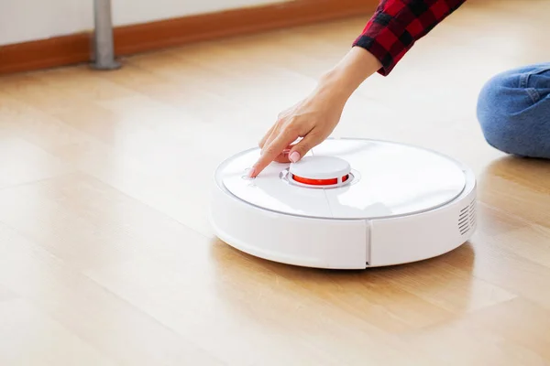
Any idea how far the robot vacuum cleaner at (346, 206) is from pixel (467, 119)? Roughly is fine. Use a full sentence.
Pixel (467, 119) lies at a distance from the robot vacuum cleaner at (346, 206) of about 0.7 m.
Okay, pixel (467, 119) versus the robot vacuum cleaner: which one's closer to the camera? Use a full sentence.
Of the two, pixel (467, 119) and the robot vacuum cleaner, the one nearest the camera is the robot vacuum cleaner.
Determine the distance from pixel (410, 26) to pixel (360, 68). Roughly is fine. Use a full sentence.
Going straight from pixel (410, 26) to pixel (360, 68) covers 0.1 m.
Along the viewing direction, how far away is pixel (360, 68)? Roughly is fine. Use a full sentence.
Relative to the camera, pixel (360, 68) sits at a depth of 2.0 m.
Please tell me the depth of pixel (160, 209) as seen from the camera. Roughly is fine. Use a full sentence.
Pixel (160, 209) has a depth from the camera of 2.1 m.
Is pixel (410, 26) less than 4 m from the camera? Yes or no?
Yes
